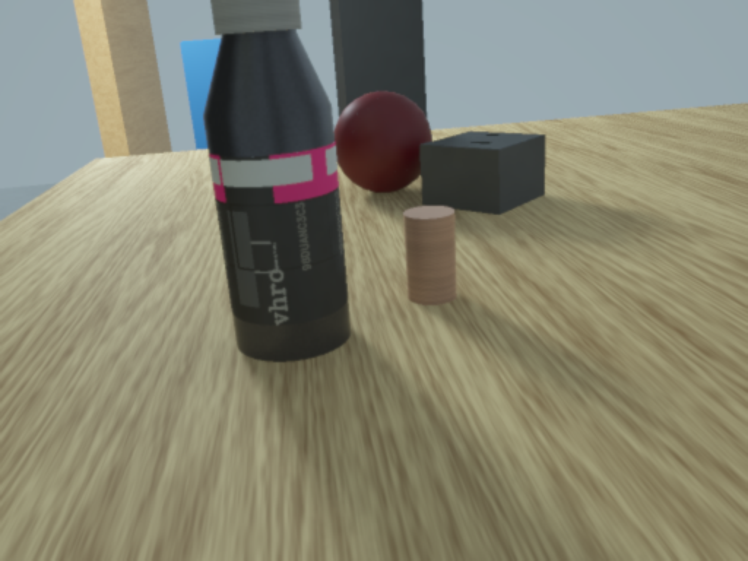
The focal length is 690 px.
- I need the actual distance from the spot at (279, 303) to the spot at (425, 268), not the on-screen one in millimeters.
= 73
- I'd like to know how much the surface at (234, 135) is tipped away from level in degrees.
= 90
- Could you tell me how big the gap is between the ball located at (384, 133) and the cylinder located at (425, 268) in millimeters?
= 171
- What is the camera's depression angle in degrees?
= 20
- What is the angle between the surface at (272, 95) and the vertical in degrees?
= 22
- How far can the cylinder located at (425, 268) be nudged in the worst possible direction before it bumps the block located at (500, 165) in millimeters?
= 130
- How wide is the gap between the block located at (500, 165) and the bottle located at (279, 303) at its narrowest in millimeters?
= 176
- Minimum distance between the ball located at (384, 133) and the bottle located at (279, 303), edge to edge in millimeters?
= 196
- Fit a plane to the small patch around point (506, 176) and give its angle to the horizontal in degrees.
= 90
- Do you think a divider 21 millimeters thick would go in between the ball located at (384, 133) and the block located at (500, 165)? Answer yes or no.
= no
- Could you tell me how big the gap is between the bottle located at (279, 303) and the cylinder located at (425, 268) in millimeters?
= 34
